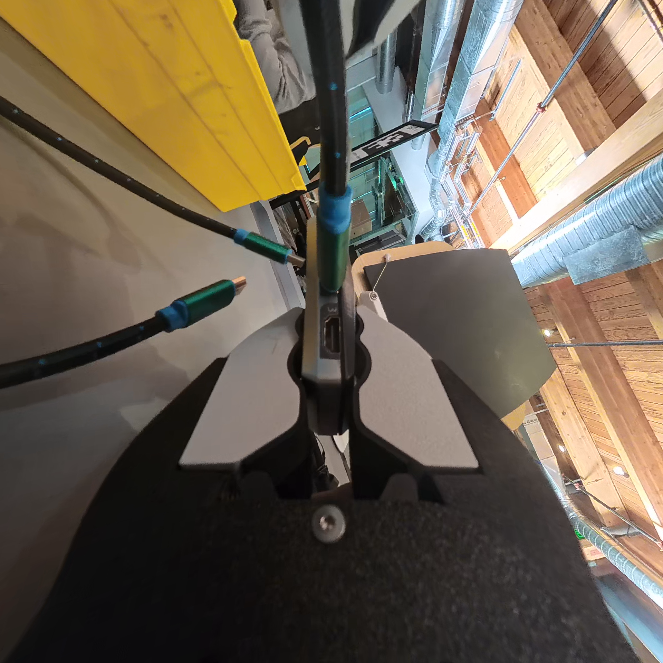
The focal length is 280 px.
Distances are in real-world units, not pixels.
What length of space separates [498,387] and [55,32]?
57.7 centimetres

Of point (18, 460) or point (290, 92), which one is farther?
point (290, 92)

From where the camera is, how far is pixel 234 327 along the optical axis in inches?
9.91

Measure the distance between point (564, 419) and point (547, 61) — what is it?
4.798 meters

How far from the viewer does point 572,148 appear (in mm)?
2638

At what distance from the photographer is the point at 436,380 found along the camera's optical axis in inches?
3.37

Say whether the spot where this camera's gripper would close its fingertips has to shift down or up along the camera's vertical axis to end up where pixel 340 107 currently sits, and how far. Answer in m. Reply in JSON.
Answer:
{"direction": "up", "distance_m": 0.039}

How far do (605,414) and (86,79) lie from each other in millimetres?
4958

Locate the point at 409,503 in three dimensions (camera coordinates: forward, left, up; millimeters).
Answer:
(52, -15, -32)

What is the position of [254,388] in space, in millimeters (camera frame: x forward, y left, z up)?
(81, 23, -17)

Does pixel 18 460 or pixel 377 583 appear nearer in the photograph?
pixel 377 583

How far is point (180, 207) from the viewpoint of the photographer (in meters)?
0.157

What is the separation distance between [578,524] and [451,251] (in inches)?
243.91

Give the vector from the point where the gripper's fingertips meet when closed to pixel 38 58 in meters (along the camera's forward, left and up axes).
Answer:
(0.006, 0.157, 0.137)

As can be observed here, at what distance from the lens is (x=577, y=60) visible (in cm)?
257.5

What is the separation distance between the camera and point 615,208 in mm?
1869

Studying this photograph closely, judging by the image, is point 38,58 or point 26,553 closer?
point 26,553

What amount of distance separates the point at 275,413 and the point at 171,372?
0.111 m

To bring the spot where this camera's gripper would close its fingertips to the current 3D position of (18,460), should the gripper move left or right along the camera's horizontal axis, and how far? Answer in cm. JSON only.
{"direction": "left", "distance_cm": 9.3}

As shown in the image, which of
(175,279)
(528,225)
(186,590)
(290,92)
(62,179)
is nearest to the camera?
(186,590)

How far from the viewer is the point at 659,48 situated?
201.5 cm

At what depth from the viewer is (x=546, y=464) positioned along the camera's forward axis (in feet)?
15.564

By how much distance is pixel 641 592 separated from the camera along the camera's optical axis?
12.270 ft

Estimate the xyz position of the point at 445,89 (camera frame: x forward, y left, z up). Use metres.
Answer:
(4.316, -1.765, 3.748)

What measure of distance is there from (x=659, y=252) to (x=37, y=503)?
9.239ft

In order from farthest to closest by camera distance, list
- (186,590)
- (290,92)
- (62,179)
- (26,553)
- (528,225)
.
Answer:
(528,225) → (290,92) → (62,179) → (26,553) → (186,590)

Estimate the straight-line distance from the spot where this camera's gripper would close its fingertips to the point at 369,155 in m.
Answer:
0.954
